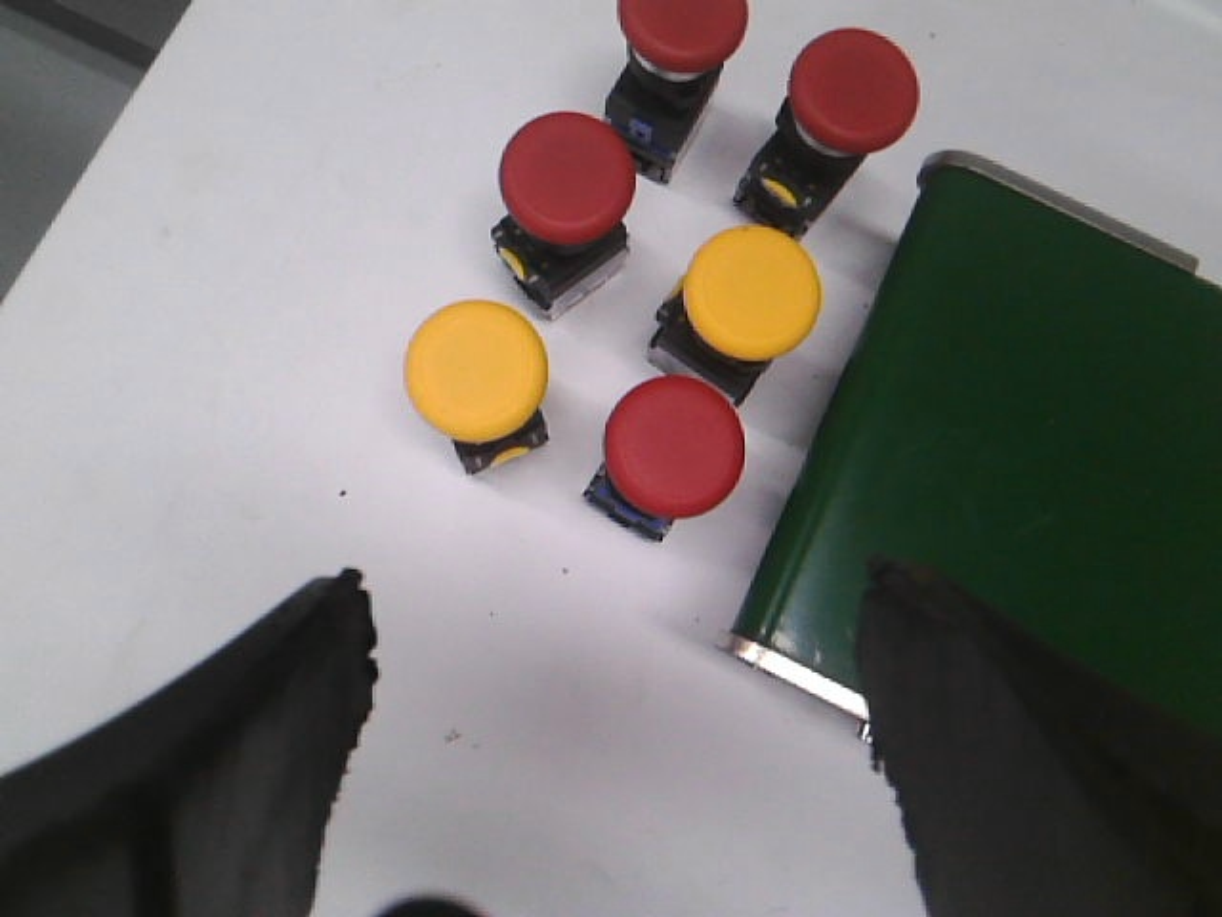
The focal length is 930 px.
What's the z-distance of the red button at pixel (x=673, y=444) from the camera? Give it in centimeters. 24.9 centimetres
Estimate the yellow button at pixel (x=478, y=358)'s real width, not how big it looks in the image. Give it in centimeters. 3.8 centimetres
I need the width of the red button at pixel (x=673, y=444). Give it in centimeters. 3.7 centimetres
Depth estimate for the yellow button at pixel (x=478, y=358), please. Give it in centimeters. 25.0 centimetres
